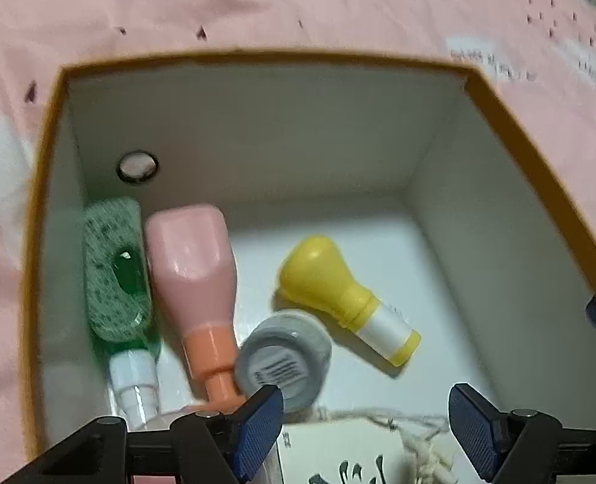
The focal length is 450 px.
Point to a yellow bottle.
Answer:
(340, 295)

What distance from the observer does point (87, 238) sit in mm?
207

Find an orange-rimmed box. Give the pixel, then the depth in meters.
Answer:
[546,198], 0.191 meters

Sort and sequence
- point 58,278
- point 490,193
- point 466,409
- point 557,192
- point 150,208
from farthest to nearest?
point 150,208, point 490,193, point 557,192, point 58,278, point 466,409

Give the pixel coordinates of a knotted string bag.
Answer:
(428, 467)

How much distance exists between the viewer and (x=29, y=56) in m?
0.25

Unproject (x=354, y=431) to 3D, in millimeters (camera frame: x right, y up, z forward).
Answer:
(24, -85, 190)

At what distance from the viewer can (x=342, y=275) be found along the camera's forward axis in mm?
229

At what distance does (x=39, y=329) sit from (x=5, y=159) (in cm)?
14.8

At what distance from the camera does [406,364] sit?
0.783 ft

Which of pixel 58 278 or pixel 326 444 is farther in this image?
pixel 326 444

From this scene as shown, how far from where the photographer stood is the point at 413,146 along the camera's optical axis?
277 mm

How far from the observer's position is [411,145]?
10.83 inches

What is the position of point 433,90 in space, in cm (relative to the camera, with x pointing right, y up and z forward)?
(7.4, 8.8, 23.9)

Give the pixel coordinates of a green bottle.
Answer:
[119,277]

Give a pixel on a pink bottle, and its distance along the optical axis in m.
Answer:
(192,277), 0.209 m

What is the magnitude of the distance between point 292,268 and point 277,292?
2.7cm

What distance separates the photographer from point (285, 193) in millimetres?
285

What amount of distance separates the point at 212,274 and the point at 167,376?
56 mm

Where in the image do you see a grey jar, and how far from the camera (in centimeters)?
(282,361), 19.8 centimeters

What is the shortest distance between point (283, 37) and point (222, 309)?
0.27m

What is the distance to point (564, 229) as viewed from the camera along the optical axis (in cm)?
18.2

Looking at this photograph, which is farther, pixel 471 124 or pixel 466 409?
pixel 471 124
